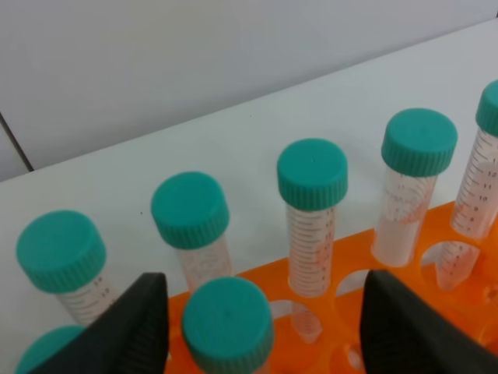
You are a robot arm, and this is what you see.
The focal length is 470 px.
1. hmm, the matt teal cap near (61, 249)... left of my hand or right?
Left
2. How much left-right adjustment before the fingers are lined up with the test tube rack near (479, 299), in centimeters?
8 cm right
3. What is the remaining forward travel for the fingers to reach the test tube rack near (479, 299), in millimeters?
40 mm
